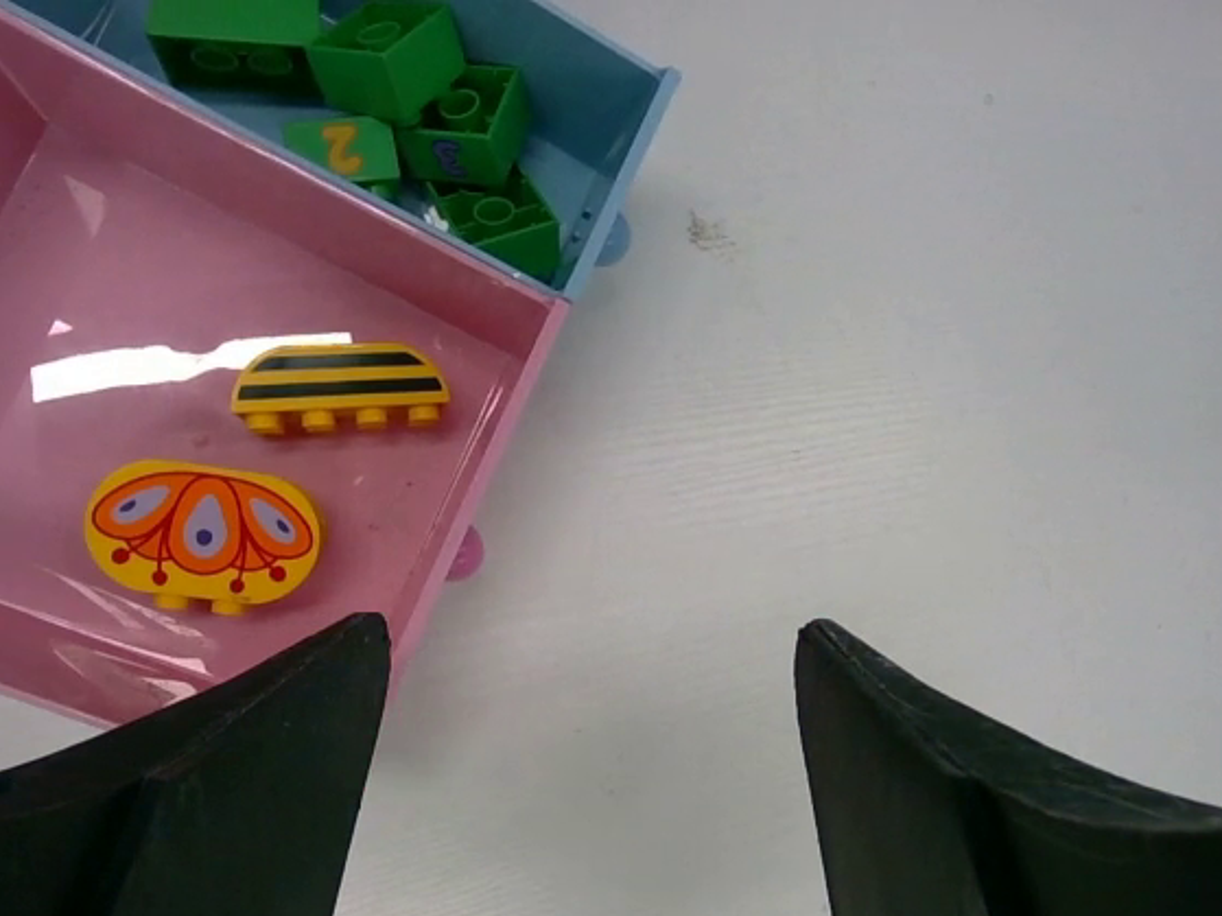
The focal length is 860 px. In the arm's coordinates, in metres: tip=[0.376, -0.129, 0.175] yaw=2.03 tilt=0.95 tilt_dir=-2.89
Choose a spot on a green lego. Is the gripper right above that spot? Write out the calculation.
Green lego: at (235, 42)
Where the gripper would land: (478, 602)
Error right in the picture ≈ -0.076 m
Error up in the picture ≈ 0.162 m
Picture right, in the arm's axes = (cos(yaw), sin(yaw)) = (cos(2.03), sin(2.03)) = (-0.443, 0.896)
Picture up, in the arm's axes = (-sin(yaw), cos(yaw)) = (-0.896, -0.443)
Move = error right × picture right + error up × picture up = -0.076 × (-0.443, 0.896) + 0.162 × (-0.896, -0.443) = (-0.111, -0.140) m
Goal = tip + move = (0.376, -0.129) + (-0.111, -0.140) = (0.265, -0.269) m
Length of the move = √((-0.111)² + (-0.140)²) = 0.179 m
Lined up (within 0.02 m)? 0.179 ≥ 0.02, so no
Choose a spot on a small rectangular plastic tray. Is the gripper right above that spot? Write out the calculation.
Small rectangular plastic tray: at (123, 250)
Where the gripper would land: (478, 602)
Error right in the picture ≈ -0.112 m
Error up in the picture ≈ 0.111 m
Picture right, in the arm's axes = (cos(yaw), sin(yaw)) = (cos(2.03), sin(2.03)) = (-0.443, 0.896)
Picture up, in the arm's axes = (-sin(yaw), cos(yaw)) = (-0.896, -0.443)
Move = error right × picture right + error up × picture up = -0.112 × (-0.443, 0.896) + 0.111 × (-0.896, -0.443) = (-0.050, -0.150) m
Goal = tip + move = (0.376, -0.129) + (-0.050, -0.150) = (0.326, -0.279) m
Length of the move = √((-0.050)² + (-0.150)²) = 0.158 m
Lined up (within 0.02 m)? 0.158 ≥ 0.02, so no
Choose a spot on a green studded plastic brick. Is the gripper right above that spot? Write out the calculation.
Green studded plastic brick: at (390, 60)
Where the gripper would land: (478, 602)
Error right in the picture ≈ -0.033 m
Error up in the picture ≈ 0.152 m
Picture right, in the arm's axes = (cos(yaw), sin(yaw)) = (cos(2.03), sin(2.03)) = (-0.443, 0.896)
Picture up, in the arm's axes = (-sin(yaw), cos(yaw)) = (-0.896, -0.443)
Move = error right × picture right + error up × picture up = -0.033 × (-0.443, 0.896) + 0.152 × (-0.896, -0.443) = (-0.122, -0.097) m
Goal = tip + move = (0.376, -0.129) + (-0.122, -0.097) = (0.254, -0.226) m
Length of the move = √((-0.122)² + (-0.097)²) = 0.156 m
Lined up (within 0.02 m)? 0.156 ≥ 0.02, so no
